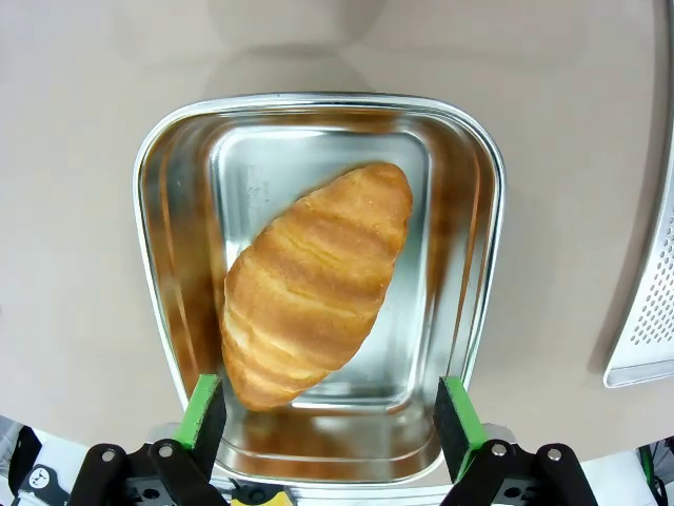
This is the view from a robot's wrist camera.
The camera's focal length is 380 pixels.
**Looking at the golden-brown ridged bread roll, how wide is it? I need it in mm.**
Approximately 58 millimeters

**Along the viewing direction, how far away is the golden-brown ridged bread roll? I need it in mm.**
Approximately 138 millimeters

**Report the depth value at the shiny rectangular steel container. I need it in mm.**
Approximately 138 millimeters

